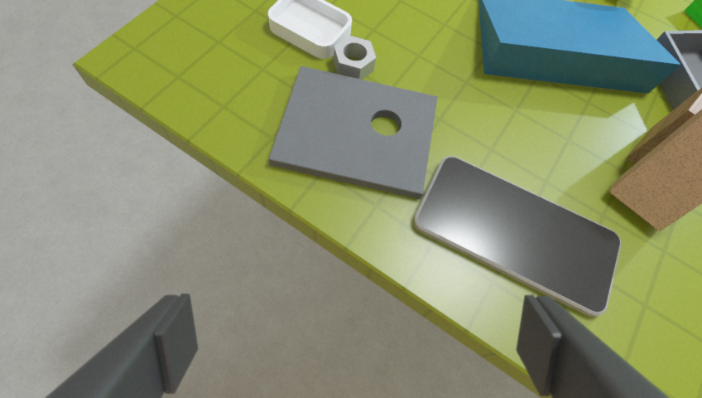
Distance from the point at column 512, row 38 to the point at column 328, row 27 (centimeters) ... 16
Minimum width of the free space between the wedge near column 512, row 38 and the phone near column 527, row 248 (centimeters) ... 10
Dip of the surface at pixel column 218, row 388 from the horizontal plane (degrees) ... 0
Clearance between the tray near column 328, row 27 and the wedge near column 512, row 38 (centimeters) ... 12
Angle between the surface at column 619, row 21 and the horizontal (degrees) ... 19
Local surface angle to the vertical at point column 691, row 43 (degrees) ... 0
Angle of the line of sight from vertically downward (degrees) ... 25
